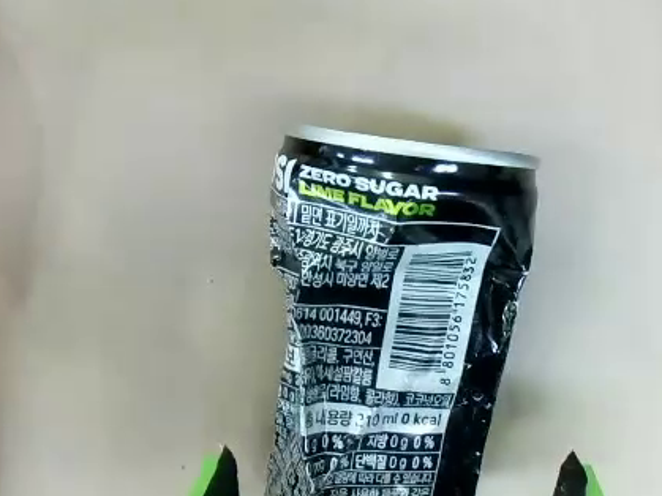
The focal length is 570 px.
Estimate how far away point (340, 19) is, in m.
0.124
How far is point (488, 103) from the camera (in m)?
0.133
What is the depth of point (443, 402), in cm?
10.8
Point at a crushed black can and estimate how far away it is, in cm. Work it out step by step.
Location: (384, 375)
Edge pixels: (281, 376), (494, 391)
Size in pixels = sqrt((494 - 281)^2 + (391 - 376)^2) = 214 px
Actual size: about 4.2 cm
Depth = focal length * actual size / size in pixels = 570 * 4.2 / 214 = 11.2 cm
